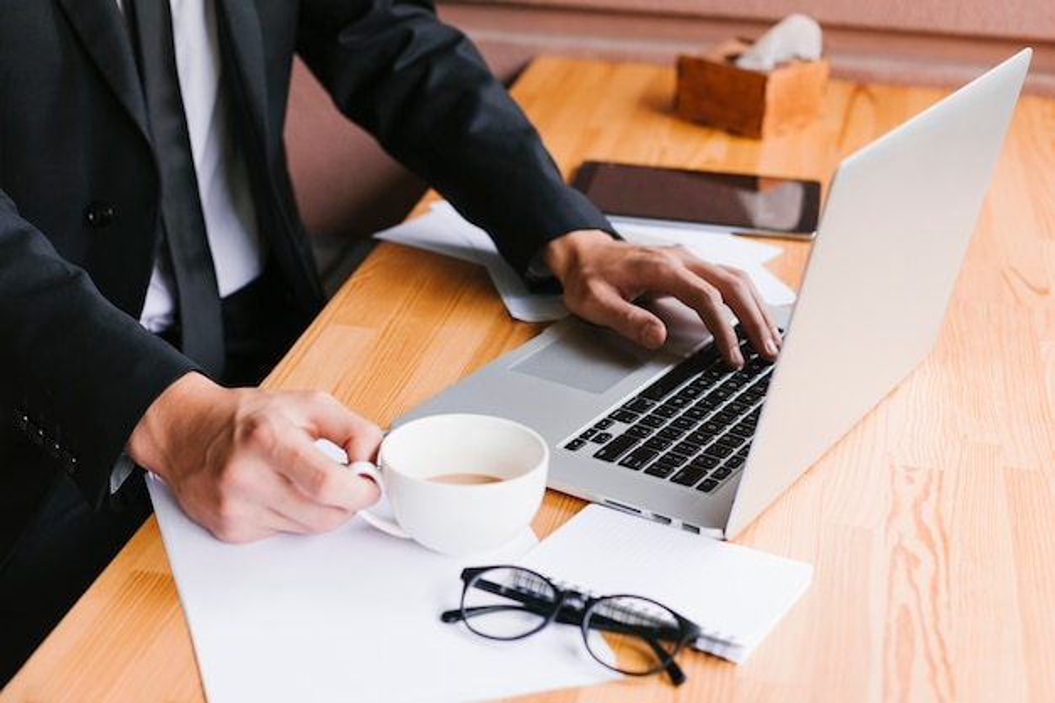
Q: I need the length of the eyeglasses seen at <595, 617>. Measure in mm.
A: 125 mm.
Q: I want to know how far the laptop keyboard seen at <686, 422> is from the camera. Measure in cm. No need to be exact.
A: 121 cm.
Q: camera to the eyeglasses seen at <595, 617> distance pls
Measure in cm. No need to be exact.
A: 102 cm.
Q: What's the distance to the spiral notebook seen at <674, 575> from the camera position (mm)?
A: 1056 mm.
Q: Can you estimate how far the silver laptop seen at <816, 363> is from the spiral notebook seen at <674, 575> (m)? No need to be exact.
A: 0.15 m.
